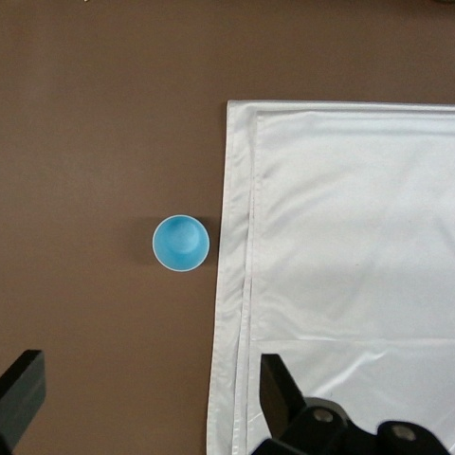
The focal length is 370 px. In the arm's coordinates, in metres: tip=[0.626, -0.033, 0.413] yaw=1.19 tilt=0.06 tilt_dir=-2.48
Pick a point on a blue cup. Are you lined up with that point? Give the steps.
Blue cup: pixel (180, 239)
Going straight down, the gripper lands at: (183, 258)
Gap right in the image ≈ -0.005 m
Gap up in the image ≈ 0.028 m
Image right, in the arm's axes = (cos(yaw), sin(yaw)) = (cos(1.19), sin(1.19)) = (0.372, 0.928)
Image up, in the arm's axes = (-sin(yaw), cos(yaw)) = (-0.928, 0.372)
Move = gap right · image right + gap up · image up = -0.005 · (0.372, 0.928) + 0.028 · (-0.928, 0.372) = (-0.028, 0.006) m
New position = tip + move = (0.626, -0.033) + (-0.028, 0.006) = (0.598, -0.027) m
Length of the move = √((-0.028)² + 0.006²) = 0.029 m
Lined up (within 0.02 m)? 0.029 ≥ 0.02, so no
